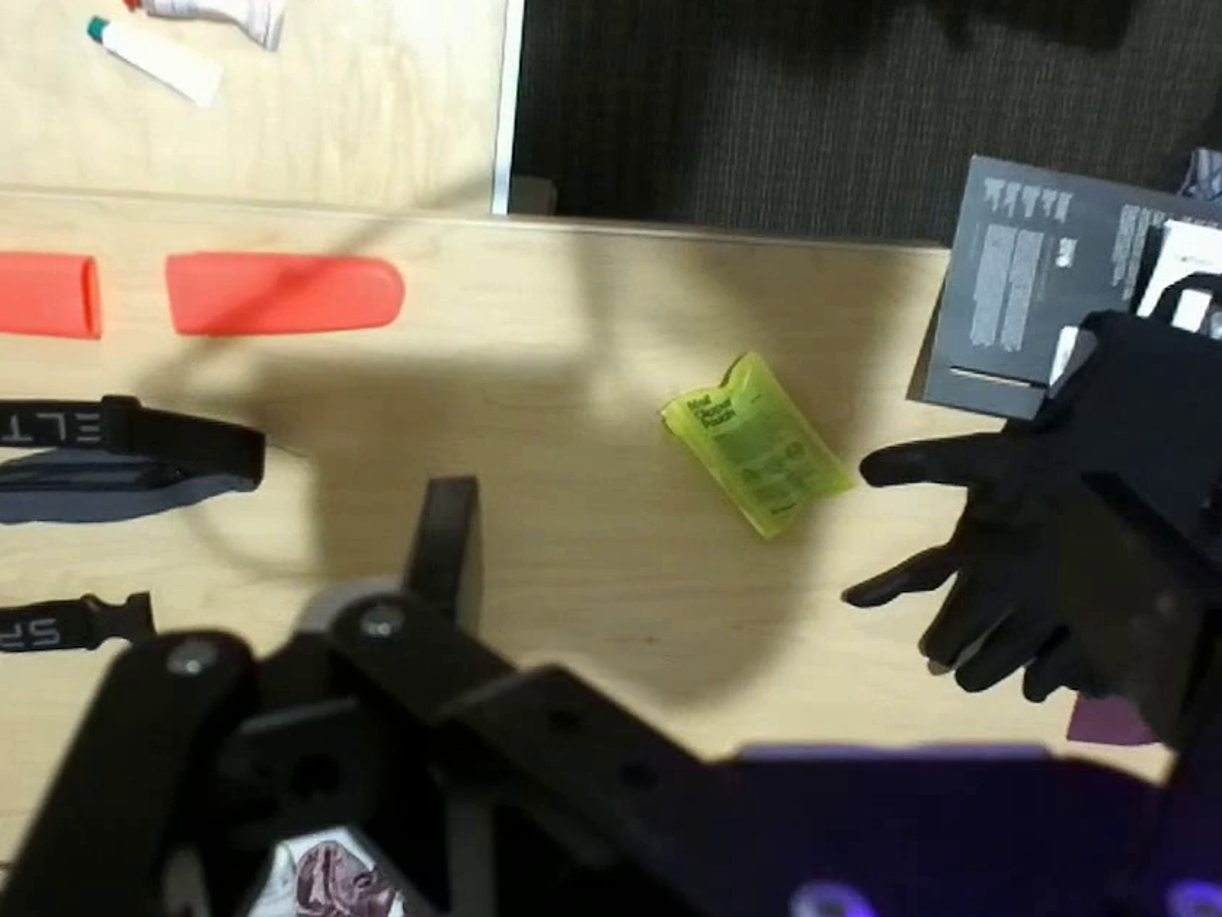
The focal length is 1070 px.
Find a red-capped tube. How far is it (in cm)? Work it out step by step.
Pixel: (210, 8)
Edge pixels: (124, 2), (283, 21)
Span in the image = √((283 - 124)² + (21 - 2)²) = 160 px
True span ≈ 8.1 cm
Distance = focal length · true span / span in the image = 1070 · 8.1 / 160 = 54.2 cm
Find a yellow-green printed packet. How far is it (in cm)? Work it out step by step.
Pixel: (760, 449)
Edge pixels: (709, 387), (805, 508)
Span in the image = √((805 - 709)² + (508 - 387)²) = 154 px
True span ≈ 8.6 cm
Distance = focal length · true span / span in the image = 1070 · 8.6 / 154 = 59.8 cm
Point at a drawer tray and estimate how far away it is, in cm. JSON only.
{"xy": [381, 106], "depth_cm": 58.9}
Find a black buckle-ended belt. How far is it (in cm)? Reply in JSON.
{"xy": [61, 488], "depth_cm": 56.3}
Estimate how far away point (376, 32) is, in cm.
57.5
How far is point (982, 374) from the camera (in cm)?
54.6
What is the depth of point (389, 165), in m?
0.600
